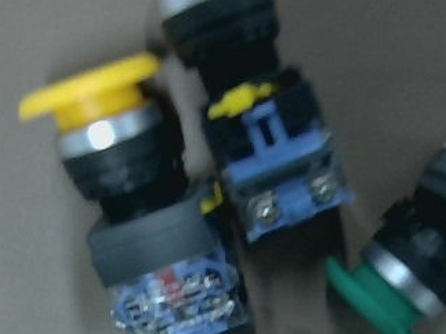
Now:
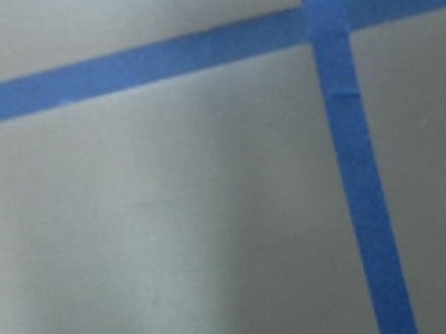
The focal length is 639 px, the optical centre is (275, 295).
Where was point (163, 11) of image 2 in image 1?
out of view
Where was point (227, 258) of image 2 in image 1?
out of view
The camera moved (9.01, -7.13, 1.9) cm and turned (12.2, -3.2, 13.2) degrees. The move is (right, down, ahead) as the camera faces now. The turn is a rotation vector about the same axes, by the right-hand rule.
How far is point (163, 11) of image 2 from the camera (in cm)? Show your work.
In image 1: out of view, so can't triangulate
Estimated depth ≈ 17.0 cm
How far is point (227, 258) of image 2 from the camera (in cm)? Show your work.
In image 1: out of view, so can't triangulate
Estimated depth ≈ 17.3 cm
